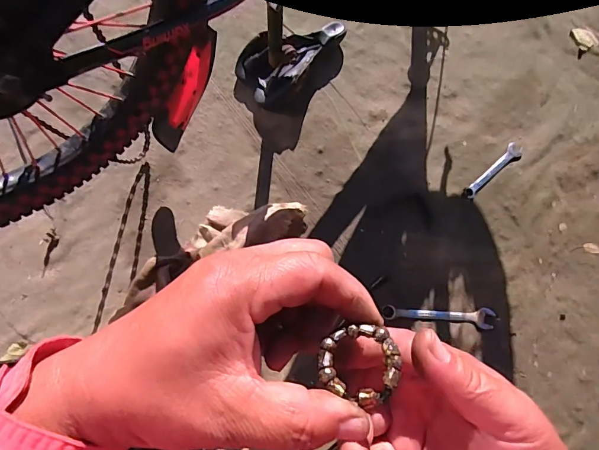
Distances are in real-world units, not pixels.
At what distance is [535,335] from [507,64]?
1.703 ft

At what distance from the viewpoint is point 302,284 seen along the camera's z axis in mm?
176

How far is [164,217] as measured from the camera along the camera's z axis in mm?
727

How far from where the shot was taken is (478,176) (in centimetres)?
73.0

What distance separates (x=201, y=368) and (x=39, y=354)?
81 mm

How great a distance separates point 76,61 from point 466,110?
665mm

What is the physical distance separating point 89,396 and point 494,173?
0.743m

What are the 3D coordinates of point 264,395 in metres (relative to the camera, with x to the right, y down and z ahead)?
(-0.014, 0.070, 0.164)

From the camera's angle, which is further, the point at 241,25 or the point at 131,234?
the point at 241,25

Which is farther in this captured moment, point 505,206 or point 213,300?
point 505,206

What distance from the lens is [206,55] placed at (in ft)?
1.727

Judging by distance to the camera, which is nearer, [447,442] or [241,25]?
[447,442]

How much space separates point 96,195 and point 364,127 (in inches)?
20.44

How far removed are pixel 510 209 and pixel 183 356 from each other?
0.712m

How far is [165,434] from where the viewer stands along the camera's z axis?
161 millimetres

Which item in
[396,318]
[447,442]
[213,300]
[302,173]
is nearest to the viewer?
[213,300]

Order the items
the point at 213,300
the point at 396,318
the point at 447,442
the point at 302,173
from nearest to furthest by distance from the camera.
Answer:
1. the point at 213,300
2. the point at 447,442
3. the point at 396,318
4. the point at 302,173

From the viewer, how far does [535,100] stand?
30.48 inches

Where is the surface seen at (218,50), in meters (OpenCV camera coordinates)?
(-0.163, -0.349, 0.799)

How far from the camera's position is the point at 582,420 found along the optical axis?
25.43 inches

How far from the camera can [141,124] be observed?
1.809ft

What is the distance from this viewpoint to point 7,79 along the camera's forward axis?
32.2cm

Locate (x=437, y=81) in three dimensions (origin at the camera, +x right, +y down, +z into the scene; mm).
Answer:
(269, -280, 778)
